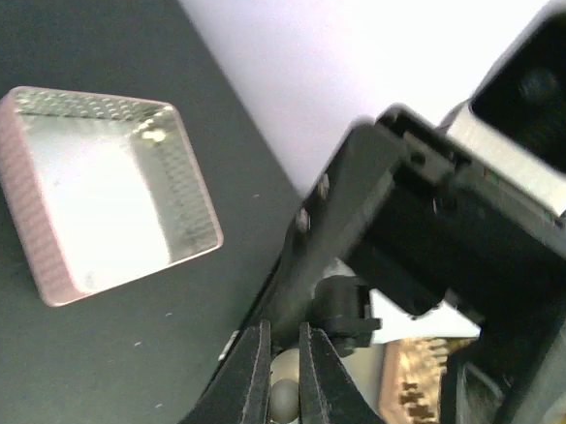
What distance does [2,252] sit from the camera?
288mm

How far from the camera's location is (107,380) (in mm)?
321

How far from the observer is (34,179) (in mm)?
288

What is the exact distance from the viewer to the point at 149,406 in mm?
344

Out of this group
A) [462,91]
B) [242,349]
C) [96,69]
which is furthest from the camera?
[462,91]

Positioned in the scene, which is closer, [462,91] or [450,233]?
[450,233]

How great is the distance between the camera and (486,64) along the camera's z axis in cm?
54.8

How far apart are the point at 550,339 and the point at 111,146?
0.402 metres

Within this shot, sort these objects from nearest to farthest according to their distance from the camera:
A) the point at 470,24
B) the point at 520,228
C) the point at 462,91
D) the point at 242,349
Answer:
the point at 242,349
the point at 520,228
the point at 470,24
the point at 462,91

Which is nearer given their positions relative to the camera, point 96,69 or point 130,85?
point 96,69

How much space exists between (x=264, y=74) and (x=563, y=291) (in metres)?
0.609

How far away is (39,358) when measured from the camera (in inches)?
11.22

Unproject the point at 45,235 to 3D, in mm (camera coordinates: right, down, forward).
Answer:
(-184, 18, 291)

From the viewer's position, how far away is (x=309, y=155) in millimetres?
709

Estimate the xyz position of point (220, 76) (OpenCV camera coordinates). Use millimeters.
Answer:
(-101, -217, 612)

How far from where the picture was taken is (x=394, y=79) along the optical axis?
0.597 meters

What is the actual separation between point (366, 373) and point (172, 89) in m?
0.569

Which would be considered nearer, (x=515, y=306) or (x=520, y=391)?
(x=520, y=391)

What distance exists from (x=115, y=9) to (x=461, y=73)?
0.485 m

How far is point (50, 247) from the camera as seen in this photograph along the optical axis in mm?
290

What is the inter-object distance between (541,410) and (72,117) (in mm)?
413

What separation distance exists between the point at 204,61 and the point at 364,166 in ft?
1.759

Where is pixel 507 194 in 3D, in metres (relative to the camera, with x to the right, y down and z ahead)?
(0.079, -0.006, 0.133)
